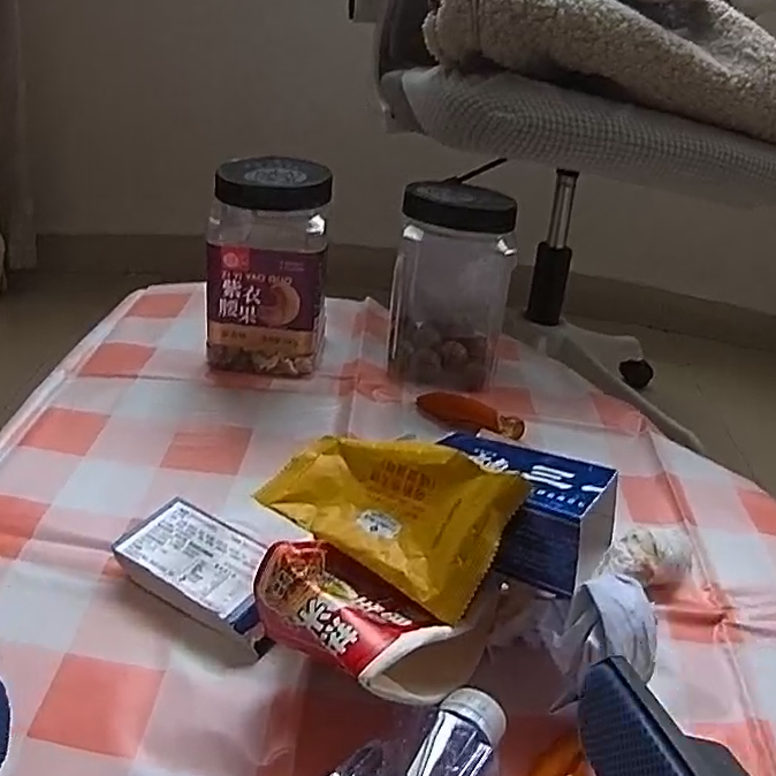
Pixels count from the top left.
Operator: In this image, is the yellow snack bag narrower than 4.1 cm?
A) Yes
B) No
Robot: B
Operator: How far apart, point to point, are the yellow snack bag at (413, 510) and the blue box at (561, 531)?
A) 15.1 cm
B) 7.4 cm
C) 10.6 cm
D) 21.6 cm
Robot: B
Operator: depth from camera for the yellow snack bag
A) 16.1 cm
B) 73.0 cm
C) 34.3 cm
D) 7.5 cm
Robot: C
